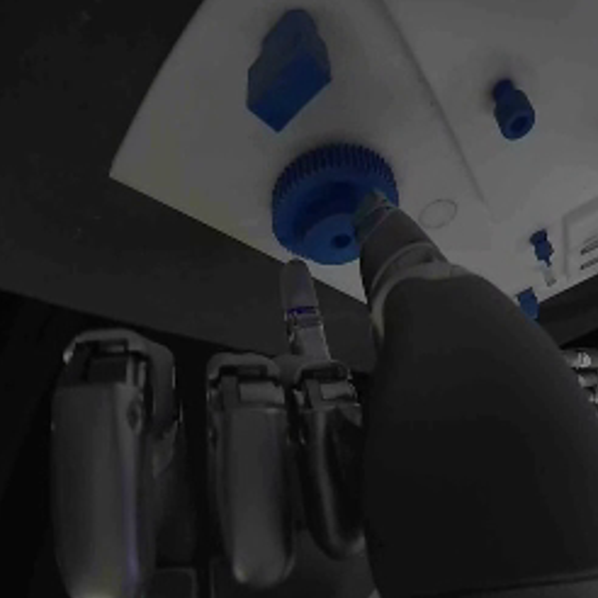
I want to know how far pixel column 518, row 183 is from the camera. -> 0.132 metres.
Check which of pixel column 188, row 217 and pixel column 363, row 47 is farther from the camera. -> Pixel column 188, row 217.
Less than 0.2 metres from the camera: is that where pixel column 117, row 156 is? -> Yes.
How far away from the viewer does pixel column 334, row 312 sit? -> 0.264 metres.
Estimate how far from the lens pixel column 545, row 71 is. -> 0.083 metres.
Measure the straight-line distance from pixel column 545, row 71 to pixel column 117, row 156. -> 0.169 metres.
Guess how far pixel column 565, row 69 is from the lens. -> 0.081 metres.
